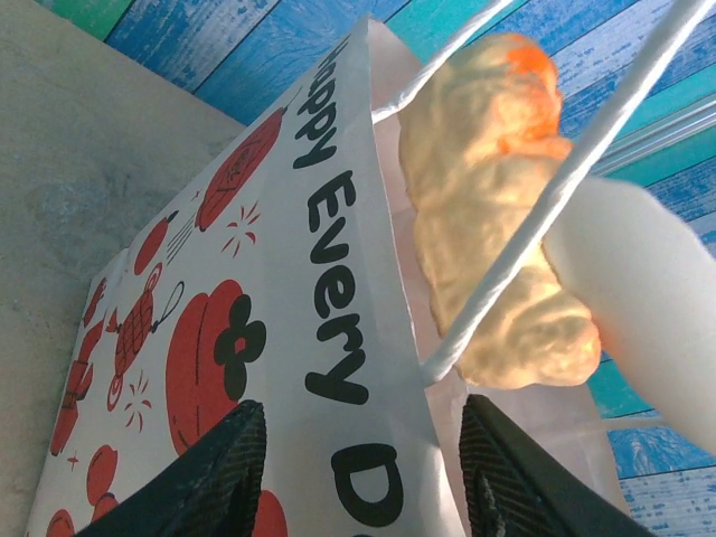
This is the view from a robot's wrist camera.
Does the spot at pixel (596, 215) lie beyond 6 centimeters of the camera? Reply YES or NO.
YES

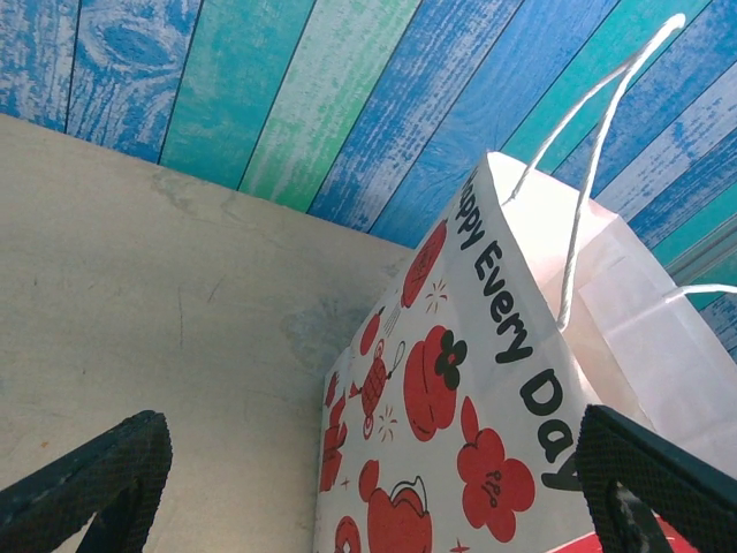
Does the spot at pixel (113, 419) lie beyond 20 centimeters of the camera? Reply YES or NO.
YES

